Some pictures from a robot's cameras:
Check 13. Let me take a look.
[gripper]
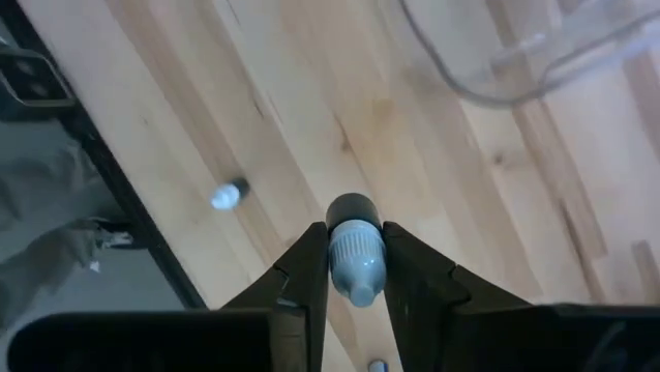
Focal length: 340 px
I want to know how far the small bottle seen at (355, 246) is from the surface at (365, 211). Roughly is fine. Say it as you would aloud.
nineteen millimetres

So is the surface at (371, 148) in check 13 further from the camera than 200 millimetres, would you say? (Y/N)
Y

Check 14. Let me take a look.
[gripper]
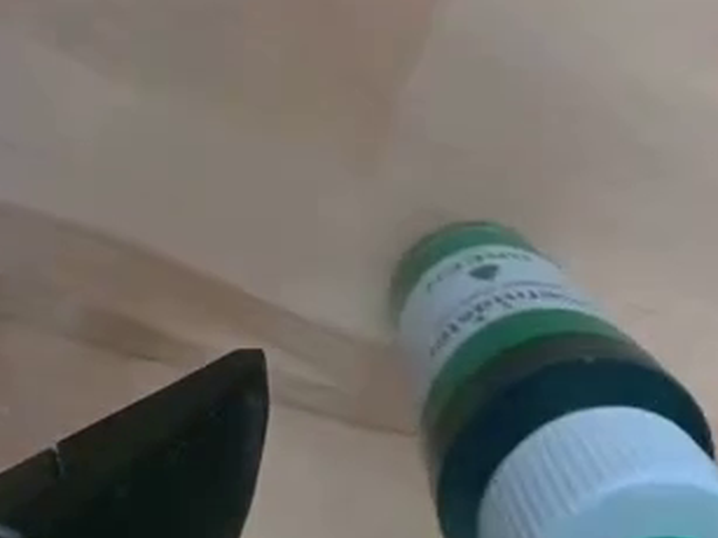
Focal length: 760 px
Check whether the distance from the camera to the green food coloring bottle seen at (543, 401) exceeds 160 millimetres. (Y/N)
N

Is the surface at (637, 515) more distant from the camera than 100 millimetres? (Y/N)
N

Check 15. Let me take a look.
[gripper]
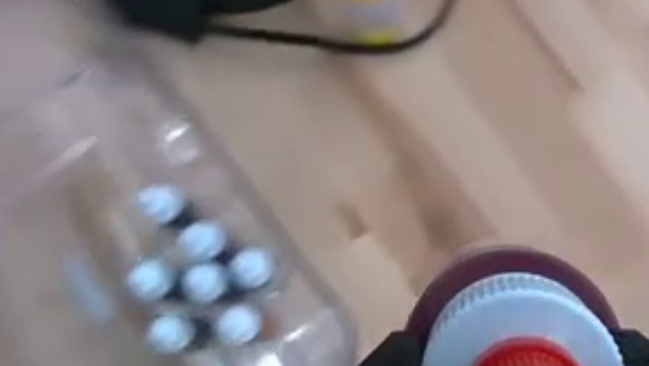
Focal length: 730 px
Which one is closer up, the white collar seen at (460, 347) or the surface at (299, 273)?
the white collar seen at (460, 347)

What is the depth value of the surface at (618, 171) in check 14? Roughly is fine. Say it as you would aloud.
one hundred fifty-seven millimetres

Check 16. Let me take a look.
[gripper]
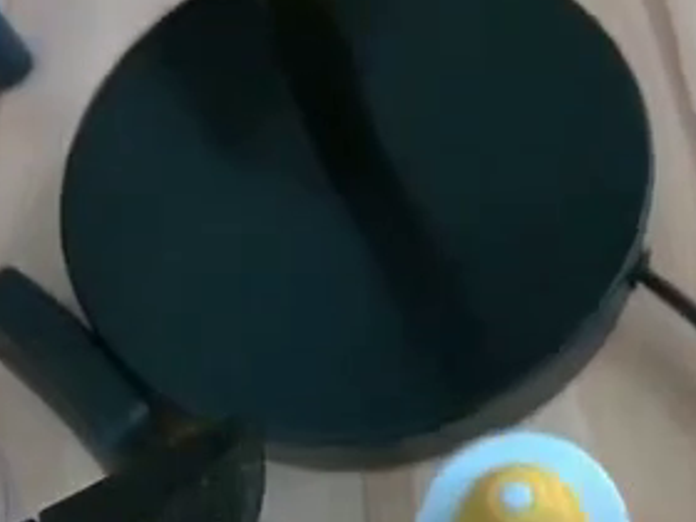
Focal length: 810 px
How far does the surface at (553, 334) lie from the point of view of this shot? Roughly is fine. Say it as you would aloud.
one hundred eighty millimetres

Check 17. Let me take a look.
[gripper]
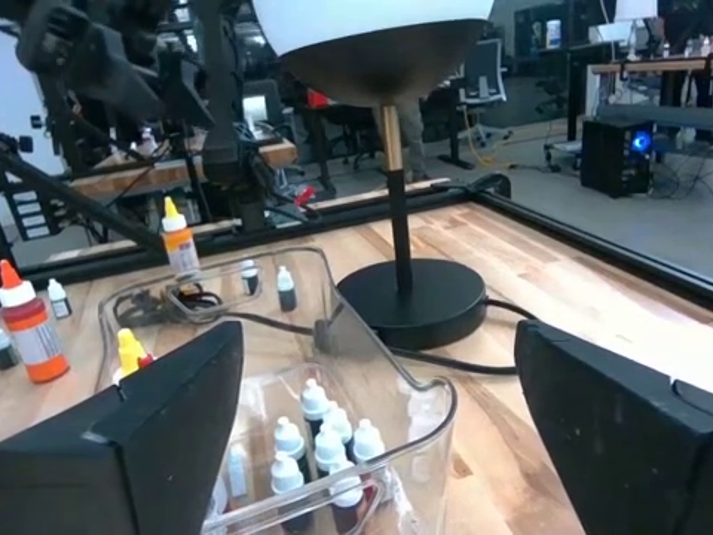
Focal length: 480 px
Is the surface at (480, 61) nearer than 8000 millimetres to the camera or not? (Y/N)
Y

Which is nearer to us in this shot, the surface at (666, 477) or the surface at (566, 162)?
the surface at (666, 477)

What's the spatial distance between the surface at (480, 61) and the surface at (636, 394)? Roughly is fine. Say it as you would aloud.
four thousand one hundred eighty-five millimetres

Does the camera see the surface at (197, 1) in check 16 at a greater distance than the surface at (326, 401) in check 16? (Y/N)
Y

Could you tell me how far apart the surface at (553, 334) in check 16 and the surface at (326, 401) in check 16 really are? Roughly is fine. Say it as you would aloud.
fifty-four millimetres

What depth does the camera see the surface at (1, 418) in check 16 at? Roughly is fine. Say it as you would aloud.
two hundred twenty-five millimetres

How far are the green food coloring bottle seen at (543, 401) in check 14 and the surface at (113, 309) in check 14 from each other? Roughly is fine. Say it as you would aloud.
one hundred millimetres

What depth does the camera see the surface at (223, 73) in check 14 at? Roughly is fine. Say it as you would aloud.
one hundred fifty-one millimetres

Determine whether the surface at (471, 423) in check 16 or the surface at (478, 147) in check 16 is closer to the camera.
the surface at (471, 423) in check 16

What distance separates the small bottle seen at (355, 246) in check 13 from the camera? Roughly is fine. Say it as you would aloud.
ninety-three millimetres

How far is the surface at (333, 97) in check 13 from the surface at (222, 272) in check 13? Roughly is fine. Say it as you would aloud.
one hundred eighty millimetres

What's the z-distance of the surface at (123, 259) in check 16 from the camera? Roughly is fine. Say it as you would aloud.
two hundred fourteen millimetres

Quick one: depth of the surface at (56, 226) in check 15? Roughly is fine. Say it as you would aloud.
four hundred nineteen millimetres

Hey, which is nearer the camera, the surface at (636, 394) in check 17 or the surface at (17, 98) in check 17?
the surface at (636, 394) in check 17

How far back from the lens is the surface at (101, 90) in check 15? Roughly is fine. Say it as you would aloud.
four hundred thirty-six millimetres

